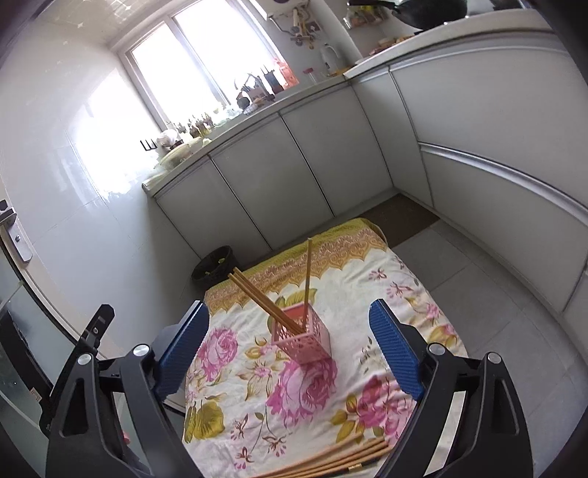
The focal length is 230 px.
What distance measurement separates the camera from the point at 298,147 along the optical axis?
1.058 metres

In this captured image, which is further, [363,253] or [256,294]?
[363,253]

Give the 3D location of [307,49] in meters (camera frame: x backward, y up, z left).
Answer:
(-1.181, 1.395, -0.122)

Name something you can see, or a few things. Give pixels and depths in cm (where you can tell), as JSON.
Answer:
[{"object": "pink lattice holder", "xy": [305, 337], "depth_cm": 34.6}, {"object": "black waste bin", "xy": [215, 263]}]

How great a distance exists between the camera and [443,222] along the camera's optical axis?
35.43 inches

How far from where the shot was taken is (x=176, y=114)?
1.440m

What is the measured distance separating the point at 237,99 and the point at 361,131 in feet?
3.143

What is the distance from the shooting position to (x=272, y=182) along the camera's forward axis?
1131mm

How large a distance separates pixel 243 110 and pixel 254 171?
0.696m

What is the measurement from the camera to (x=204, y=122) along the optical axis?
1445 millimetres

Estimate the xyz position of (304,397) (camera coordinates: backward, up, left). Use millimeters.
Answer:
(-341, -279, -26)

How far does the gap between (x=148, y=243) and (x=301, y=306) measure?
2.811 ft

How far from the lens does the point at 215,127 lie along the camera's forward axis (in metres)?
1.466

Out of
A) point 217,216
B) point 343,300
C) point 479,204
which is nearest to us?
point 343,300

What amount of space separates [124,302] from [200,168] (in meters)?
0.735

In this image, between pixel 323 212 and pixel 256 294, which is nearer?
pixel 256 294

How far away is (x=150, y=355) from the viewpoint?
6.7cm

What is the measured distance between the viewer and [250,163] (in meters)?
1.068
